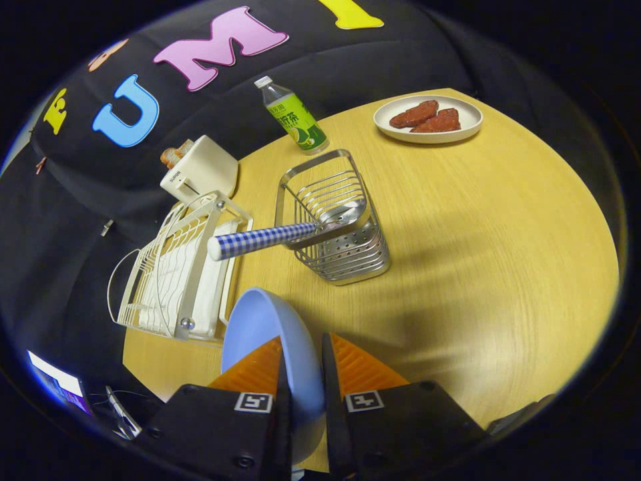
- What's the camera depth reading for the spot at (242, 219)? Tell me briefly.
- About 36.7cm.
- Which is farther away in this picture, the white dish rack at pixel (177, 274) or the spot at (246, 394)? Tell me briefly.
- It's the white dish rack at pixel (177, 274).
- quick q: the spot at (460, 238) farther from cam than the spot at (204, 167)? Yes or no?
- no
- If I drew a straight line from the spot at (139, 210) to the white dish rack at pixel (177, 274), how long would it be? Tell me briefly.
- Best guess: 71.3cm.
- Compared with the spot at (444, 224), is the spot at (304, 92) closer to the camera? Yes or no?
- no
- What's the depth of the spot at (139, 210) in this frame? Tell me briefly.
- Somewhere near 76.3cm.
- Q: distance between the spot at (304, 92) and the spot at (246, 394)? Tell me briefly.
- The distance is about 68.8cm.
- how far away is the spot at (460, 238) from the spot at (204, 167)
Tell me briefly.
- ~46.6cm
